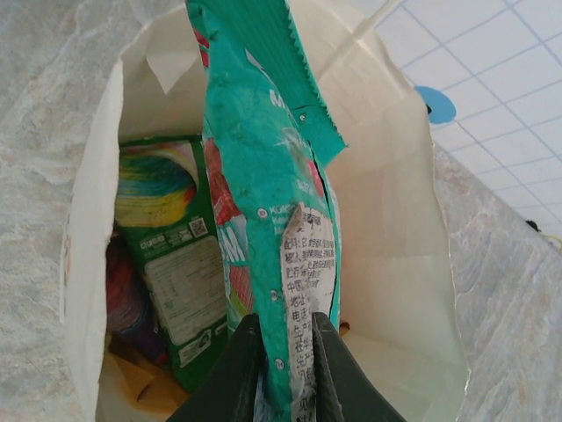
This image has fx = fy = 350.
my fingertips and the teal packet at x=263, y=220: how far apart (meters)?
0.038 m
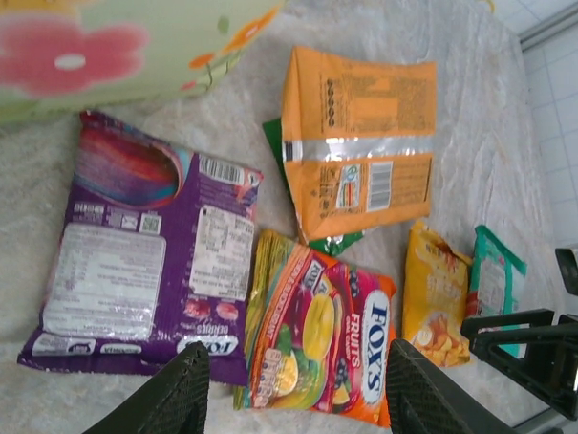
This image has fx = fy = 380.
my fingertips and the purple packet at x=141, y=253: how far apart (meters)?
0.161 m
